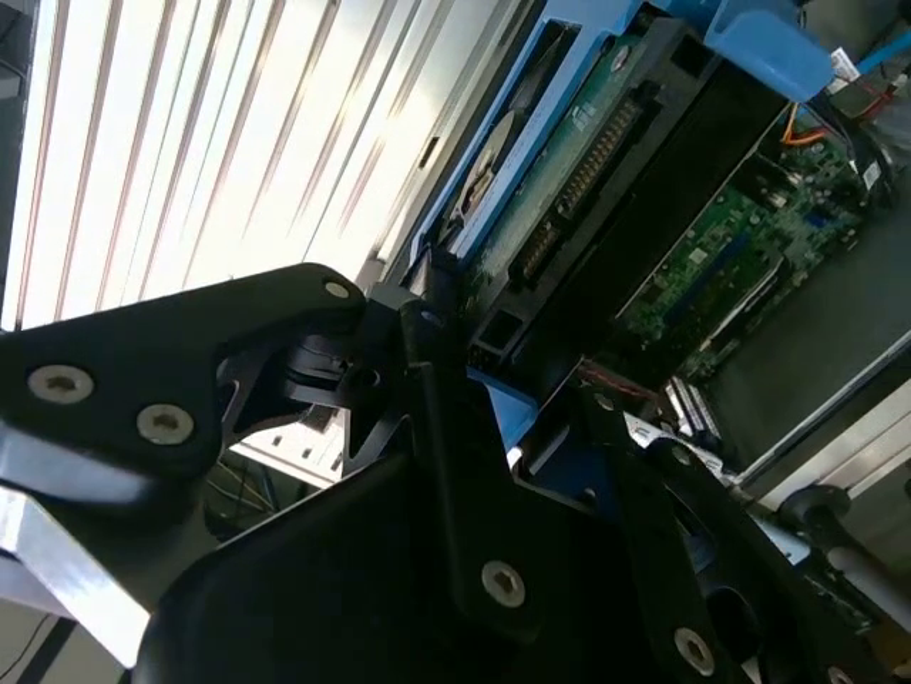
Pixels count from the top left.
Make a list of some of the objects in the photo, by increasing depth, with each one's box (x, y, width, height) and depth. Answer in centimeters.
green circuit board: [463, 36, 182, 279]; 11.2 cm
green circuit board: [619, 141, 246, 239]; 49.0 cm
ribbed aluminum panel: [1, 0, 520, 486]; 51.9 cm
ribbed aluminum panel: [760, 380, 151, 130]; 65.0 cm

